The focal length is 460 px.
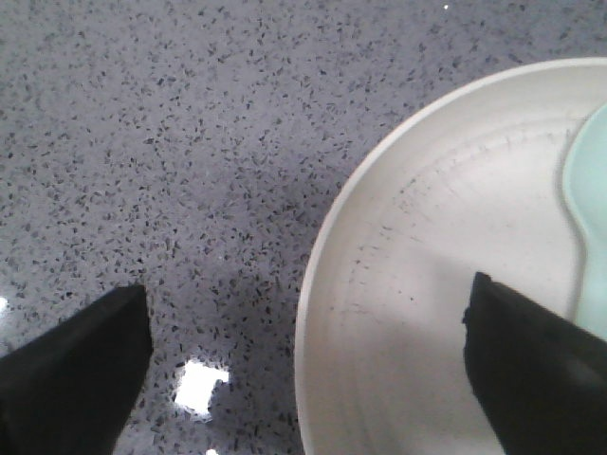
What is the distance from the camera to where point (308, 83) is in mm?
198

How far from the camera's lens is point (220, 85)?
202 millimetres

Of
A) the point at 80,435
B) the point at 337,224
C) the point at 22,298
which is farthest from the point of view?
the point at 22,298

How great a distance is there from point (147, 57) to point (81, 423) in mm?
171

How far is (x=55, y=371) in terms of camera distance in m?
0.07

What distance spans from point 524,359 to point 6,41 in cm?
24.7

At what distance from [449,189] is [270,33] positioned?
104mm

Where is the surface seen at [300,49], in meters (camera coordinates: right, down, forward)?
(-0.002, -0.068, 0.203)

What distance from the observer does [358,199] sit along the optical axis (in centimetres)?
16.1

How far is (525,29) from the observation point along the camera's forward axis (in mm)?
196

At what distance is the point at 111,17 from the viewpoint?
8.54 inches

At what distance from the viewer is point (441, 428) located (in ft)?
0.52

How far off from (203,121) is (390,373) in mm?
124

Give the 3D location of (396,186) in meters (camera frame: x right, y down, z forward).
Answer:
(0.034, -0.007, 0.170)

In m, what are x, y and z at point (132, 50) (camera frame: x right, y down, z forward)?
(-0.077, -0.070, 0.211)

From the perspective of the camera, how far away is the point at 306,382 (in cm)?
14.3

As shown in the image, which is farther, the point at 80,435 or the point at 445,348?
the point at 445,348

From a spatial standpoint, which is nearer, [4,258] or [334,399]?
[334,399]

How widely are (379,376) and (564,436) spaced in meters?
0.10

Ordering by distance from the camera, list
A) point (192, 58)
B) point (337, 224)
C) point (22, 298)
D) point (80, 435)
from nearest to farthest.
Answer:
point (80, 435)
point (337, 224)
point (22, 298)
point (192, 58)

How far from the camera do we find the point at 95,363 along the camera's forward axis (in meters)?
0.08

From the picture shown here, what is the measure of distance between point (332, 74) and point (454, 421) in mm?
140
